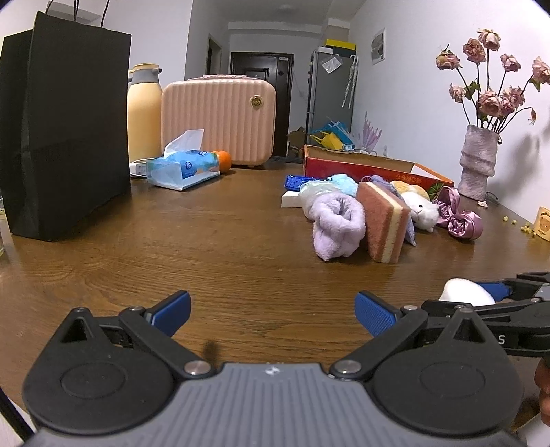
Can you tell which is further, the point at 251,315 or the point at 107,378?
the point at 251,315

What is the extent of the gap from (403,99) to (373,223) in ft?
5.944

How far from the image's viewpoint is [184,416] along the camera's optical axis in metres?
0.040

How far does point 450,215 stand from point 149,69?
0.831 m

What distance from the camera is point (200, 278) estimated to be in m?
0.234

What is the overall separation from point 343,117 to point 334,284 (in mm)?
3206

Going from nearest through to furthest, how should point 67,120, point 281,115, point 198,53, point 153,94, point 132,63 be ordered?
point 67,120
point 153,94
point 132,63
point 198,53
point 281,115

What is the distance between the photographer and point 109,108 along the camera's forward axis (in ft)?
1.160

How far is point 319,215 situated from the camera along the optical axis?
27.8 cm

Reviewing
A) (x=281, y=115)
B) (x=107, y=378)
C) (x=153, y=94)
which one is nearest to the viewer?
(x=107, y=378)

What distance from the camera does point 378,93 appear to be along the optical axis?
6.764ft

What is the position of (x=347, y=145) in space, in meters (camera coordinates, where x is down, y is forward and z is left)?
(-0.856, 2.459, -0.750)

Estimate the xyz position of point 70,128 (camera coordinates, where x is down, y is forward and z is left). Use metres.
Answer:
(-0.151, 0.270, 0.300)

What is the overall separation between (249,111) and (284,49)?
460.8 cm

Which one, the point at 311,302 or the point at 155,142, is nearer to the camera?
the point at 311,302

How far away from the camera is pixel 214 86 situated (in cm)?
56.7

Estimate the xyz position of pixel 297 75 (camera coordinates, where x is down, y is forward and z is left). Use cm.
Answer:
(-292.0, 424.2, -46.0)

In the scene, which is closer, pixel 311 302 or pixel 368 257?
pixel 311 302

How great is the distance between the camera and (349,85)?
9.072 feet

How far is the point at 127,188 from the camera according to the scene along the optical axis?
0.470 m

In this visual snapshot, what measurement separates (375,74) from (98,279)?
2711 millimetres

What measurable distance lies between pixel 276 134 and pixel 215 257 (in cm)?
488.9

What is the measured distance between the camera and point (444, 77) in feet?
3.326
